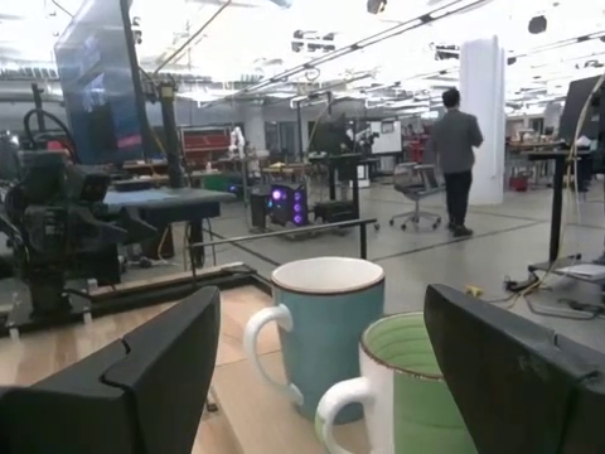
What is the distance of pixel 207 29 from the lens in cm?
498.2

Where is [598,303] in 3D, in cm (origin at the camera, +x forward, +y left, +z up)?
(260.0, -182.5, -47.2)

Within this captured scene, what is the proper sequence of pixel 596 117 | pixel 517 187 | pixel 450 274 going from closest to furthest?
1. pixel 596 117
2. pixel 450 274
3. pixel 517 187

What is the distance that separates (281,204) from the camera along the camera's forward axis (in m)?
4.99

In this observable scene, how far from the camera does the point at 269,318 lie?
320 mm

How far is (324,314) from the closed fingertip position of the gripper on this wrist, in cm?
22.0

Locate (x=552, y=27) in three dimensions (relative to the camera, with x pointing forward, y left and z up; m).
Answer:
(5.079, -3.027, 2.424)

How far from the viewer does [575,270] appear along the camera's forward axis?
2884 millimetres

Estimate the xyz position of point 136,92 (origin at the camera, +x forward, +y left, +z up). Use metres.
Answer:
(0.884, 0.366, 0.296)

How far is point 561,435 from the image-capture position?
64 mm

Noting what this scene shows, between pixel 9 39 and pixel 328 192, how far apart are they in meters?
3.91

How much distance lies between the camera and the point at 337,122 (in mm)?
4802

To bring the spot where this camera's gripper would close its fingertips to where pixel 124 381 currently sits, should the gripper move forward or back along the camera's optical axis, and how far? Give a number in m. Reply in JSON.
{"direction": "back", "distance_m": 0.052}

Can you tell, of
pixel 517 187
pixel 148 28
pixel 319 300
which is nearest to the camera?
pixel 319 300

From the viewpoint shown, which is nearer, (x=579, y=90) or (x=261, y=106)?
(x=579, y=90)

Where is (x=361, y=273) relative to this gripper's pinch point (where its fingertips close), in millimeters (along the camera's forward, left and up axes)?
(237, -43, -20)

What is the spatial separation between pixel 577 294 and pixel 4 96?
18.748 ft

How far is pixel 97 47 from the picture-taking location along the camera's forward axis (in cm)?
100.6

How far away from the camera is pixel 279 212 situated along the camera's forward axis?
5.04m

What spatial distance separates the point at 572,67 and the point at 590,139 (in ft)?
10.72

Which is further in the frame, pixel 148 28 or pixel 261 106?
pixel 261 106

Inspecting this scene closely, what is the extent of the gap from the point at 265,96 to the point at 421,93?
6.922 ft

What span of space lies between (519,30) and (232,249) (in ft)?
14.36

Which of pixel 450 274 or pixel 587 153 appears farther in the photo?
pixel 450 274

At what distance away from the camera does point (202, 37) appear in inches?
196.30

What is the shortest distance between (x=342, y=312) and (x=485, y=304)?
0.23 metres

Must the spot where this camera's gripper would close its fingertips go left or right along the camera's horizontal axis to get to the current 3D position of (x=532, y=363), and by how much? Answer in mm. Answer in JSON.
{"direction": "right", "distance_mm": 33}
